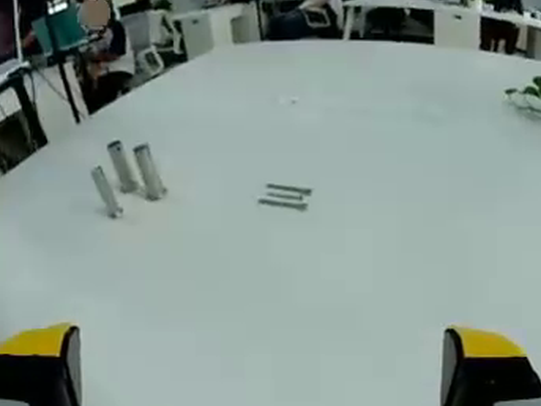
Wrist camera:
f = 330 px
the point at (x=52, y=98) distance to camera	72.5 inches
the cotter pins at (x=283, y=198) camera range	13.9 inches
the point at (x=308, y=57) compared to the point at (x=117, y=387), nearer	The point at (x=117, y=387)
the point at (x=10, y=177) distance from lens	19.4 inches
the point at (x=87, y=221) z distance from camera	14.0 inches
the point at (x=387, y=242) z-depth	11.1 inches
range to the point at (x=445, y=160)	14.7 inches
